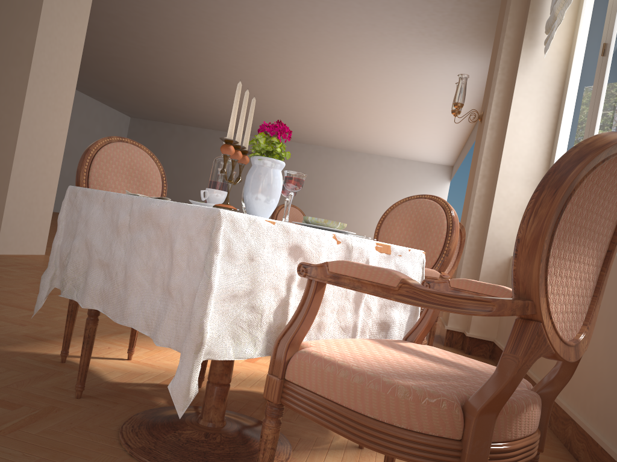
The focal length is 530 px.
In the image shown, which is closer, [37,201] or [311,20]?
[37,201]

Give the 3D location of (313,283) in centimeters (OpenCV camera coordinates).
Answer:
(1, 9, 107)

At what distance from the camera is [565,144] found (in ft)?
12.2

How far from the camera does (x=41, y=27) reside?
4.82 meters

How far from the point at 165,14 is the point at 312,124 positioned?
23.3 feet

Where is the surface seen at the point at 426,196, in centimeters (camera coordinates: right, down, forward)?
(51, -18, 229)

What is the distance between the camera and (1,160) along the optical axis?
4810mm

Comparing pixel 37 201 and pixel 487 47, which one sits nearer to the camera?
pixel 37 201

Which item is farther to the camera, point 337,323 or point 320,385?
point 337,323

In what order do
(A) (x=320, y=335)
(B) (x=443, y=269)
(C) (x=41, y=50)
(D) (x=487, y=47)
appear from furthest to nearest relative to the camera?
(D) (x=487, y=47)
(C) (x=41, y=50)
(B) (x=443, y=269)
(A) (x=320, y=335)

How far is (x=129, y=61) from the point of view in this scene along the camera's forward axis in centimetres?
1263

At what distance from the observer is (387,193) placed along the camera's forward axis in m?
18.7

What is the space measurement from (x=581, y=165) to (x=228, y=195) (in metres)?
0.83

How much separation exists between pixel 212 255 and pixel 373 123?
542 inches

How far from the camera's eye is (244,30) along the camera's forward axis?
928 cm

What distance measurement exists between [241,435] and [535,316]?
39.5 inches

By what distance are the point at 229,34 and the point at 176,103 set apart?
7304mm

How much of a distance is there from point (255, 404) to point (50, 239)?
244 inches

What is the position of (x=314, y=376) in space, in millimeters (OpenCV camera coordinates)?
(11, 269, 1035)

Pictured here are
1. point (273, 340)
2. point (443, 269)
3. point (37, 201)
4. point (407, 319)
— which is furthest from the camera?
point (37, 201)

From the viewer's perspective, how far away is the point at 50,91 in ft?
16.7

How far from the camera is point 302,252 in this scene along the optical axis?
4.02 feet

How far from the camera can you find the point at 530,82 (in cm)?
407
